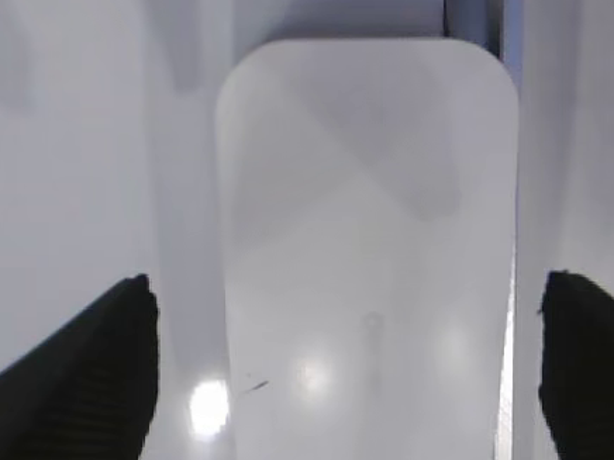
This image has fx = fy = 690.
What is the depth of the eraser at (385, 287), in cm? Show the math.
Physical size ~ 6.2 cm
Edges: (226, 287), (511, 287)
Size in the image = 511 - 226 = 285 px
Depth = focal length * physical size / size in the image = 690 * 6.2 / 285 = 15.0 cm
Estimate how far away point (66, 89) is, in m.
0.162
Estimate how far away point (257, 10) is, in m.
0.160
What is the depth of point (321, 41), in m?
0.136
